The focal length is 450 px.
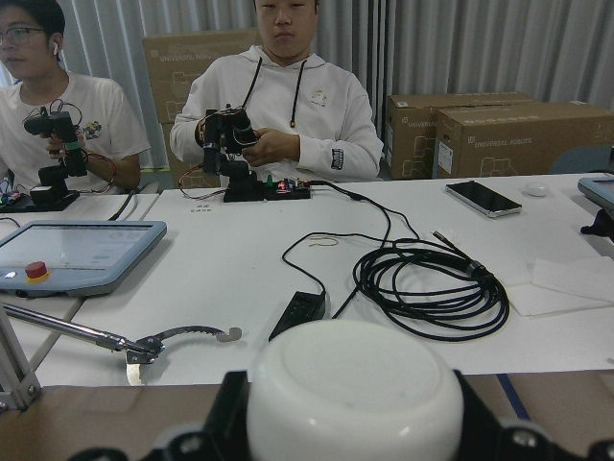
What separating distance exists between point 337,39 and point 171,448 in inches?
125.14

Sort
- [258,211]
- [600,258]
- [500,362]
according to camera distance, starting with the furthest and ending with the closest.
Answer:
[258,211]
[600,258]
[500,362]

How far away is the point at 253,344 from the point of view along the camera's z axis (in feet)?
1.955

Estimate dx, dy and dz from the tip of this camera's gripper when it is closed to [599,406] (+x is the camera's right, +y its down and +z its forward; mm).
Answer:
(248, 100, 237)

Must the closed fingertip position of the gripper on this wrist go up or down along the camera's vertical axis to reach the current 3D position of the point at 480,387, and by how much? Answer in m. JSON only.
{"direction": "down", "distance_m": 0.091}

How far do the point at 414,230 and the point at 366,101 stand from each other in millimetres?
653

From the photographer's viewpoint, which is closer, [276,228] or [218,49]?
[276,228]

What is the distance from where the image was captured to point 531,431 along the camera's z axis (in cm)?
10.9

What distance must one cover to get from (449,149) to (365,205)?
1.829 meters

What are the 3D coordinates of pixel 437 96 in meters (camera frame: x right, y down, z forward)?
(0.877, -0.912, 3.038)

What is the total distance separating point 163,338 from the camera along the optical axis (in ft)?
1.931

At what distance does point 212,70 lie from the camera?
4.362 feet

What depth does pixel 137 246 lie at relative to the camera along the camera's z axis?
768 millimetres

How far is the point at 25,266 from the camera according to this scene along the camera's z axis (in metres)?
0.734

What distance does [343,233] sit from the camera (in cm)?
85.1

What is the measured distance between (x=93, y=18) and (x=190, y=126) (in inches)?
83.22

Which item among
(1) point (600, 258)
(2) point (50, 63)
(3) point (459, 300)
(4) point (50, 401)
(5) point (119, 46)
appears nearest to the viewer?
(4) point (50, 401)

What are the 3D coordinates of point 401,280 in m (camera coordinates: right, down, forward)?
(0.146, 0.079, 0.704)

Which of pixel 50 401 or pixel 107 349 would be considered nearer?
pixel 50 401

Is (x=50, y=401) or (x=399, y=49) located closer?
(x=50, y=401)

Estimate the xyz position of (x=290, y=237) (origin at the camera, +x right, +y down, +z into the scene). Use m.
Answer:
(-0.036, 0.014, 0.849)

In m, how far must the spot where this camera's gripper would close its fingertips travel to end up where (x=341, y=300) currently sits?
0.517

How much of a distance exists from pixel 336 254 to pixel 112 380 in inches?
15.91

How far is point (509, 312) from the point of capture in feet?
2.069

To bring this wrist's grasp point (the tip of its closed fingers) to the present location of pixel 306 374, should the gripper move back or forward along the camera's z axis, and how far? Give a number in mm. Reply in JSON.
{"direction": "back", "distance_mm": 42}

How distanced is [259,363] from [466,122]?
2.554 meters

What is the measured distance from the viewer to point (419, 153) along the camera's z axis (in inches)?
114.92
